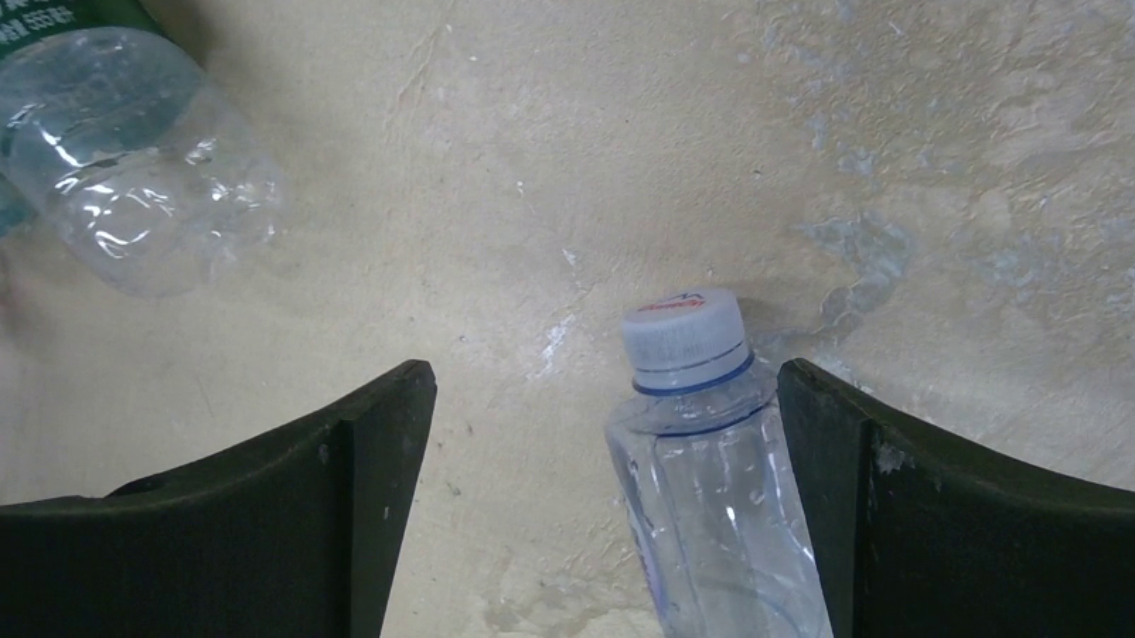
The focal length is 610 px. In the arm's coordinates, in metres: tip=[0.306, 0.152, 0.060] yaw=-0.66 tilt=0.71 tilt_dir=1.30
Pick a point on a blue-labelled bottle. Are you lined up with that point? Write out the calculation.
Blue-labelled bottle: at (698, 447)
Going straight down, the gripper lands at: (620, 356)
Error right in the picture ~ 0.023 m
Error up in the picture ~ -0.019 m
Picture right, in the arm's axes = (cos(yaw), sin(yaw)) = (cos(-0.66), sin(-0.66)) = (0.790, -0.613)
Picture up, in the arm's axes = (-sin(yaw), cos(yaw)) = (0.613, 0.790)
Move = error right * picture right + error up * picture up = 0.023 * (0.790, -0.613) + (-0.019) * (0.613, 0.790) = (0.007, -0.029) m
New position = tip + move = (0.306, 0.152) + (0.007, -0.029) = (0.313, 0.123) m
Distance to move = sqrt(0.007**2 + (-0.029)**2) = 0.030 m
Lined up (within 0.02 m)? 0.030 >= 0.02, so no
